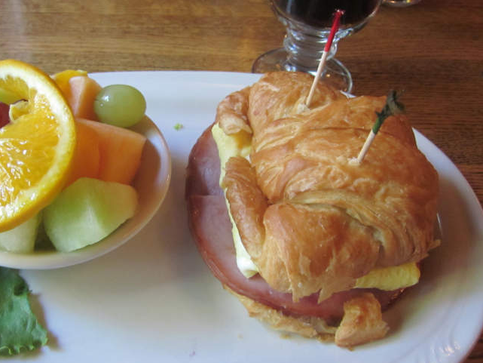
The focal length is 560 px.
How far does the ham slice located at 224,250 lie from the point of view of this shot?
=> 26.3 cm
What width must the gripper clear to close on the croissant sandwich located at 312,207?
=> 10.3 cm
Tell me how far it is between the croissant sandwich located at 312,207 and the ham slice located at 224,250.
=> 5.3 cm
